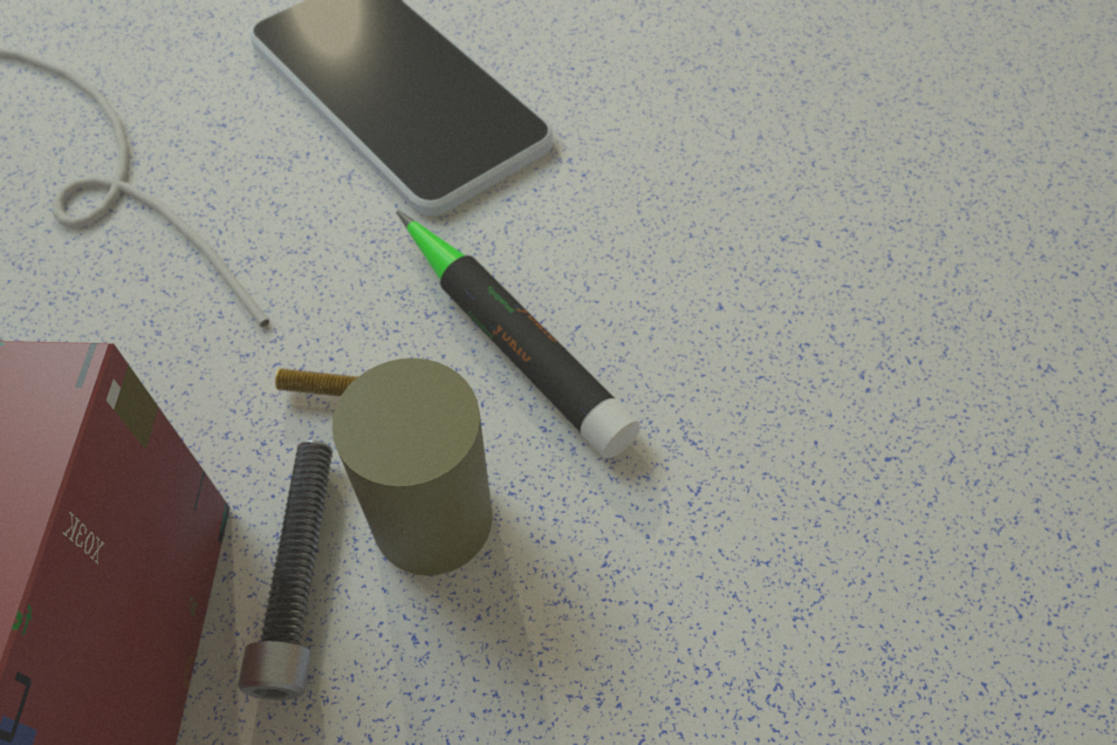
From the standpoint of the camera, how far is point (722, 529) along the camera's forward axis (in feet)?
0.971

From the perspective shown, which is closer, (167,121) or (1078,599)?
(1078,599)

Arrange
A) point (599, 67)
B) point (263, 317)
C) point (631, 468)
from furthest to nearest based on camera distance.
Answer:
point (599, 67), point (263, 317), point (631, 468)

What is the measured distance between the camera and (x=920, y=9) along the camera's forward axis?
439 mm

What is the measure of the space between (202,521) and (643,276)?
177 mm

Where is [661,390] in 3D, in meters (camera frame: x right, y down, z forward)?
(0.036, 0.006, 0.324)

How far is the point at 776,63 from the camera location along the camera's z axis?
417 mm

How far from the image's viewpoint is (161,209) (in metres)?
0.362

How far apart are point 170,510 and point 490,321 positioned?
12.2 centimetres

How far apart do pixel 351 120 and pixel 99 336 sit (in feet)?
0.430

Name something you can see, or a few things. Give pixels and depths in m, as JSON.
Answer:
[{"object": "bolt", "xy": [291, 584], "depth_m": 0.271}]

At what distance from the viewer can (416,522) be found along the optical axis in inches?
9.91

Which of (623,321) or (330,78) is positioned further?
(330,78)

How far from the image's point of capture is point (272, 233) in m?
0.361

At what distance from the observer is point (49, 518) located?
0.193 metres

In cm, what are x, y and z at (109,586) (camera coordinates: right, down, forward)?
(-10.6, 5.1, 21.8)

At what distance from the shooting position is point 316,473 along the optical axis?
290mm

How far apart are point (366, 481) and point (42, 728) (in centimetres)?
8.6
